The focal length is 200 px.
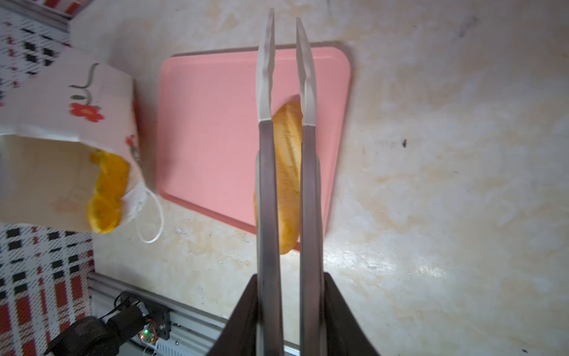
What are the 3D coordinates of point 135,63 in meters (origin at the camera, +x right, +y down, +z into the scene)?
(-0.352, -0.238, 0.458)

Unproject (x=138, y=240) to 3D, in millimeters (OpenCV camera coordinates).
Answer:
(-378, 157, 503)

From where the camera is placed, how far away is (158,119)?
0.422m

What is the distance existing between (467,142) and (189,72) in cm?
44.3

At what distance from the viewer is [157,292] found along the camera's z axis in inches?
18.99

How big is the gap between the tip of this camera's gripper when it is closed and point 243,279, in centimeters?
30.8

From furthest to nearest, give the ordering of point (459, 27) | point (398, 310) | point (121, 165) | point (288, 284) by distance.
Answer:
1. point (121, 165)
2. point (288, 284)
3. point (398, 310)
4. point (459, 27)

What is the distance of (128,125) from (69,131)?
8.4 centimetres

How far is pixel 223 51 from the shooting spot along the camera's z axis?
346 millimetres

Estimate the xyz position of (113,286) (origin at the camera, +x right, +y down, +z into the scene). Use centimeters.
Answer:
(-49.9, 30.0, 56.8)

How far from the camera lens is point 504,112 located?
20.0cm

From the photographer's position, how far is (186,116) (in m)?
0.392

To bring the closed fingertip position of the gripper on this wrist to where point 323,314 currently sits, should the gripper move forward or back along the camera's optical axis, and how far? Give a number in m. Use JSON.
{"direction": "back", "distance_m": 0.026}

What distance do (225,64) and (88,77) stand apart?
24.6 cm

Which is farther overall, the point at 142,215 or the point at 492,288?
the point at 142,215

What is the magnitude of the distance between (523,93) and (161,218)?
606mm

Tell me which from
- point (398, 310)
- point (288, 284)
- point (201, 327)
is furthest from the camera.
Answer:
point (201, 327)

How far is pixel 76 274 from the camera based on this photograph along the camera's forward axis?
623 millimetres

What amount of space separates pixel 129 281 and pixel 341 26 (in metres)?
0.726

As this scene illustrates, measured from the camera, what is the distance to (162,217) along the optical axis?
0.452 m

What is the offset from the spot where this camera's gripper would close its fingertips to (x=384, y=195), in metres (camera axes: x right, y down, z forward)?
(0.123, -0.025, 0.158)

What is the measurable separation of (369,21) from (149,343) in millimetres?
769

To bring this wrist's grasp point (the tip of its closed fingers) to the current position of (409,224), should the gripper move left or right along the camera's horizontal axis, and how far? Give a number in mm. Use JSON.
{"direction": "right", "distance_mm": 148}

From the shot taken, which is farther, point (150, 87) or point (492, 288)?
point (150, 87)

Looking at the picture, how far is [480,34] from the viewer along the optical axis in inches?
8.00

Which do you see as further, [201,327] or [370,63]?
[201,327]

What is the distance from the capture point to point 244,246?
356mm
